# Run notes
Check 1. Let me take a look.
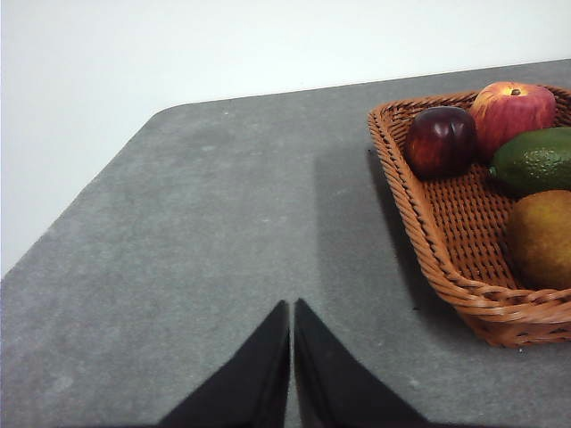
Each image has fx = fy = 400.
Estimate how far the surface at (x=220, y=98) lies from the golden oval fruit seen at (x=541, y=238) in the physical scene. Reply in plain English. Straight line: 0.593 m.
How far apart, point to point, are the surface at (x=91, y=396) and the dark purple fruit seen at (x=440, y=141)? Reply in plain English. roughly 0.317 m
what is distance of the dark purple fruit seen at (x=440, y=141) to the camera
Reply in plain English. Looks like 0.346 m.
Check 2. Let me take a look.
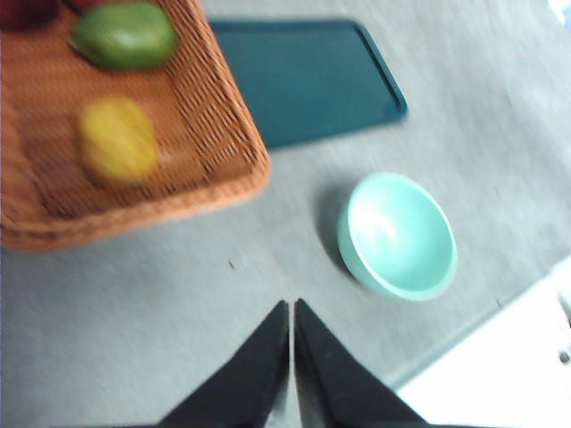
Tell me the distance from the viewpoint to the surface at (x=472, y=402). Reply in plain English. Depth: 0.401 m.
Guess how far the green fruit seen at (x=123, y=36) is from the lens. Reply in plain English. Maybe 0.323 m.
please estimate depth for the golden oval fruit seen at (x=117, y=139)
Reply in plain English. 0.287 m, roughly.
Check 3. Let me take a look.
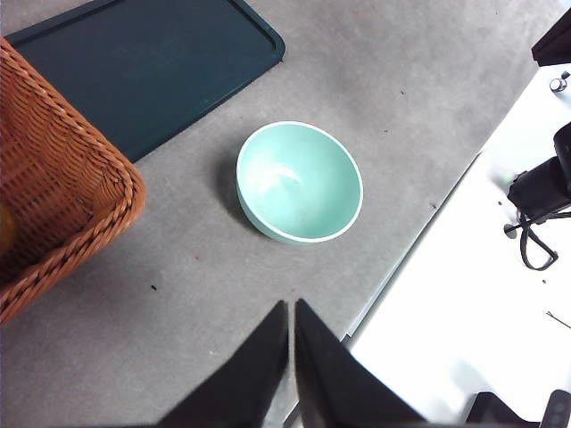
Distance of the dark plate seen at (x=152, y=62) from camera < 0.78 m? yes
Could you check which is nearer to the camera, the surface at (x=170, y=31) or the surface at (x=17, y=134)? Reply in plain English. The surface at (x=17, y=134), I think.
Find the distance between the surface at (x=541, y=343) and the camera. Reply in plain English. Its depth is about 0.446 m.
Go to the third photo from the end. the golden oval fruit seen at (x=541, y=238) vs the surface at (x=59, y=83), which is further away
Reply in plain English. The surface at (x=59, y=83), it's more distant.
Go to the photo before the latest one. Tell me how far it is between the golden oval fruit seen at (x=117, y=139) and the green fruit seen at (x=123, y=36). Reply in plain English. About 0.096 m apart.
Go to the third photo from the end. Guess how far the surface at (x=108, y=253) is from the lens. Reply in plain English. It's about 0.365 m away.
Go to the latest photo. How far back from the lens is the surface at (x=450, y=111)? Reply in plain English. The surface at (x=450, y=111) sits about 0.549 m away.
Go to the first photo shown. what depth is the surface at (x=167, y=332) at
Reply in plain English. It's about 0.279 m away.
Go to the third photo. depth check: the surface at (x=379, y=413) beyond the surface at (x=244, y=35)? no
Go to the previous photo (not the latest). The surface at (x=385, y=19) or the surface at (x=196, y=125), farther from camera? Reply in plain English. The surface at (x=385, y=19).
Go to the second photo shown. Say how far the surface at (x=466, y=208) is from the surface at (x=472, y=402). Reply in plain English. Straight line: 0.225 m.
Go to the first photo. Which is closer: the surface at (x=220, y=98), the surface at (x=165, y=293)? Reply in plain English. The surface at (x=165, y=293).
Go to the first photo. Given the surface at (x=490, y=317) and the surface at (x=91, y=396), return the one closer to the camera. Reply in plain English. The surface at (x=490, y=317), it seems.
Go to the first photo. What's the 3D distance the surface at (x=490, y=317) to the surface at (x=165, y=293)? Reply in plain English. Roughly 0.226 m in a straight line.
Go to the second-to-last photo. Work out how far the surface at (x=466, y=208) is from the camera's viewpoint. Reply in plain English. 0.511 m.
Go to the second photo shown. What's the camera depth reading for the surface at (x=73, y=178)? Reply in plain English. Maybe 0.311 m.
